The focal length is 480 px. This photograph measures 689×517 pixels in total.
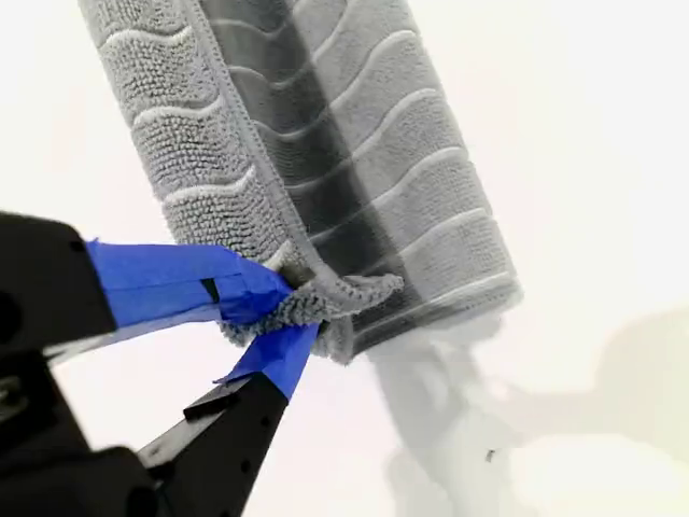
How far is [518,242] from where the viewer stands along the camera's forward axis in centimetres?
16.5

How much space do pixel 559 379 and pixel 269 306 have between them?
0.10m

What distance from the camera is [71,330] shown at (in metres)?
0.07

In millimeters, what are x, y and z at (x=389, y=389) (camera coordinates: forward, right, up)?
(186, 16, -50)

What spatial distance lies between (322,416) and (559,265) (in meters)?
0.11

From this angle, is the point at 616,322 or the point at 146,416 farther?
the point at 146,416

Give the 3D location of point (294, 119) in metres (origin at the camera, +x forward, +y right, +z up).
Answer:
(0.173, -0.019, 0.049)

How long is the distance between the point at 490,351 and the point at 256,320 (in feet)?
0.28

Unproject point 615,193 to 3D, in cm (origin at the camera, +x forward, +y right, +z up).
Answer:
(15.1, 8.2, 2.0)

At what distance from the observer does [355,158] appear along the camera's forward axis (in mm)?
167

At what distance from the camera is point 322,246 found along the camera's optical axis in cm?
17.2

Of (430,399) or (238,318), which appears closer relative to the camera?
(238,318)

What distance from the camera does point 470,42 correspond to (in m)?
0.17

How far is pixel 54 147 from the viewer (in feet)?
1.05

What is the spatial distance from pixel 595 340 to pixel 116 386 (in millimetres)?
246

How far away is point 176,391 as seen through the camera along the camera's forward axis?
25.5 centimetres

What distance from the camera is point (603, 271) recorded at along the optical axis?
15.2 cm

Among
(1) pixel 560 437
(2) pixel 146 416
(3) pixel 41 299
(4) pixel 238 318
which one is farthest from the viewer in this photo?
(2) pixel 146 416

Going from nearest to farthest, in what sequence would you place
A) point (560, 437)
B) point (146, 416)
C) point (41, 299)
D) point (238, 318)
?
1. point (41, 299)
2. point (238, 318)
3. point (560, 437)
4. point (146, 416)

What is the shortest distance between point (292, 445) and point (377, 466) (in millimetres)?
40

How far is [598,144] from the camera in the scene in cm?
15.3

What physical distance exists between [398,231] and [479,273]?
3.0 centimetres
